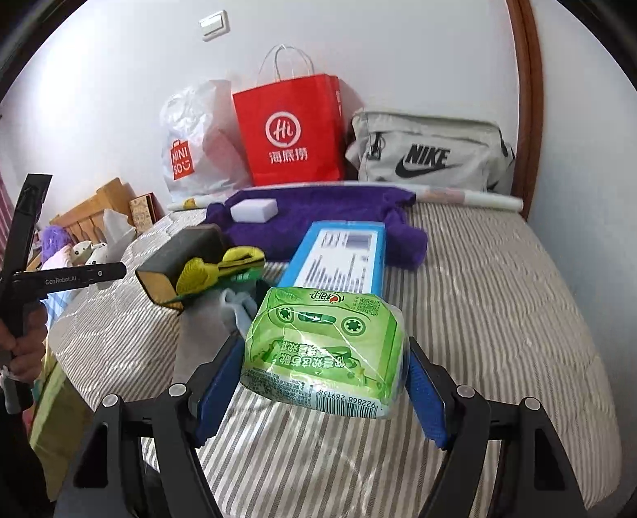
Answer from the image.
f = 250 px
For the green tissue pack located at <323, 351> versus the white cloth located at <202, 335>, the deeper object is the white cloth.
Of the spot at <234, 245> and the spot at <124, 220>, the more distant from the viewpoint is the spot at <234, 245>.
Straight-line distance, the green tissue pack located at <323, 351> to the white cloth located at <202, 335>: 21 centimeters.
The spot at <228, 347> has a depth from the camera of 10 centimeters.
